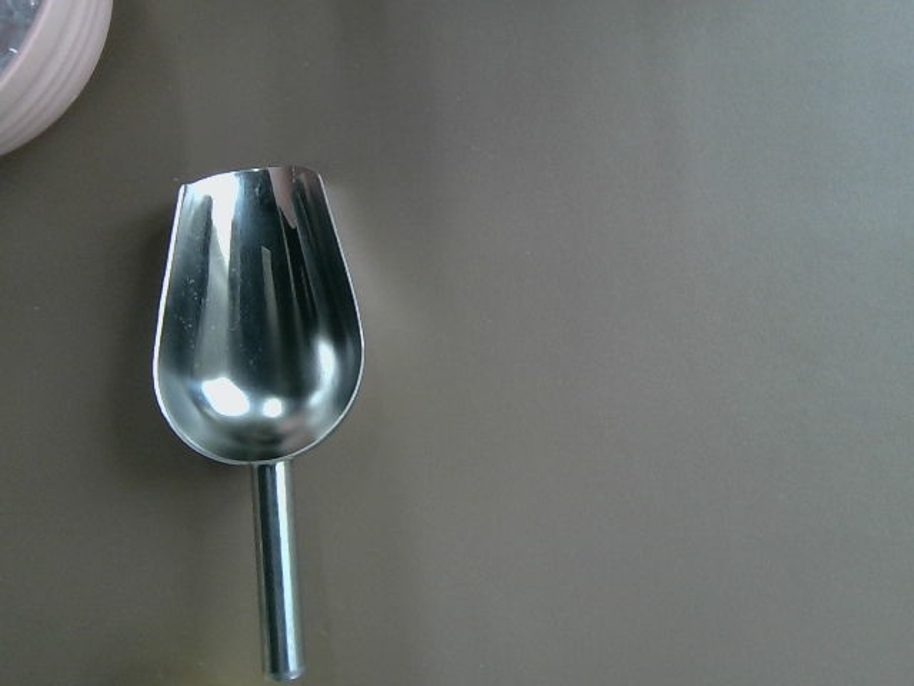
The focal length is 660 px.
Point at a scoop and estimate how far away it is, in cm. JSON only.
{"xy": [257, 316], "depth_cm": 31.7}
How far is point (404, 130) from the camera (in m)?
0.331
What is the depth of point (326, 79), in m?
0.331
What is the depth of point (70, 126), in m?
0.336
